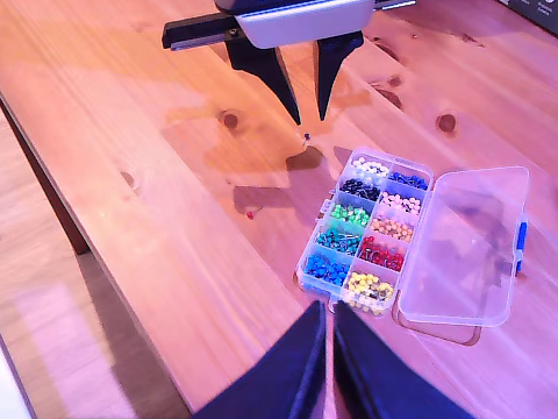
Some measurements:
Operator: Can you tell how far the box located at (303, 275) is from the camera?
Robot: 33.7 cm
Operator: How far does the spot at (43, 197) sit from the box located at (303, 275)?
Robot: 125.2 cm
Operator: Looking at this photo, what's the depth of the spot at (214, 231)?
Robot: 37.1 cm
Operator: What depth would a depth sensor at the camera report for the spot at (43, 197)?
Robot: 142.1 cm
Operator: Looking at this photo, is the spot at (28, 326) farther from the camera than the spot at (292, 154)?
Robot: yes
